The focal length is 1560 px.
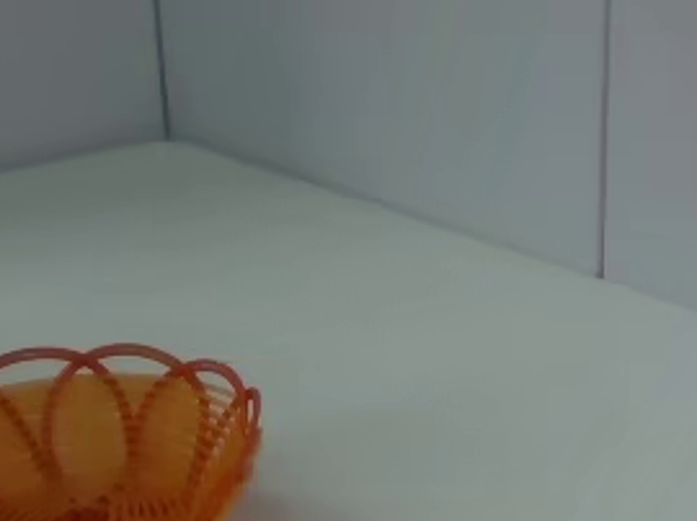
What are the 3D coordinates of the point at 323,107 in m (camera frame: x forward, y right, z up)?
(0.846, -0.013, 0.083)

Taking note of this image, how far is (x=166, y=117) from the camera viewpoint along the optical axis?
1.000 metres

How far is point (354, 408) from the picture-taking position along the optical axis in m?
0.582

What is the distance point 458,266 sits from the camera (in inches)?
28.61

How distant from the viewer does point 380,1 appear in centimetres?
77.9

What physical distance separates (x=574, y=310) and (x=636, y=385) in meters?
0.084

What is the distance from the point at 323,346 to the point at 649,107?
163mm

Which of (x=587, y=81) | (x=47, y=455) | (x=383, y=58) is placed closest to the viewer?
(x=47, y=455)

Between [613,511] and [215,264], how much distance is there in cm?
30.2

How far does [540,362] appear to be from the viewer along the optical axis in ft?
2.017

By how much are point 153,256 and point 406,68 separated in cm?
15.5

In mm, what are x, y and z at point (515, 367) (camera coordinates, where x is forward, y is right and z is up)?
(613, 65, -42)

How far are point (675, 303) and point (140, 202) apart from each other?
0.320 m

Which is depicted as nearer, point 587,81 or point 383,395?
point 383,395

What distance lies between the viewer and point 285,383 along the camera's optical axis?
60.7 cm

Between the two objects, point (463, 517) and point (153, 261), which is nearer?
point (463, 517)

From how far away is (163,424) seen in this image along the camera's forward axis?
47.6cm

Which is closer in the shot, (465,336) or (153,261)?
(465,336)

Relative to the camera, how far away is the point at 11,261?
0.770 metres

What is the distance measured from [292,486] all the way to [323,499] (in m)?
0.014

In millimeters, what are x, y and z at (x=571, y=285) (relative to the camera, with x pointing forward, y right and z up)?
(696, 98, -11)

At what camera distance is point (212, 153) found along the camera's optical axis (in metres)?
0.956

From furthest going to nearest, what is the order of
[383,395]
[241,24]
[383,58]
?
1. [241,24]
2. [383,58]
3. [383,395]
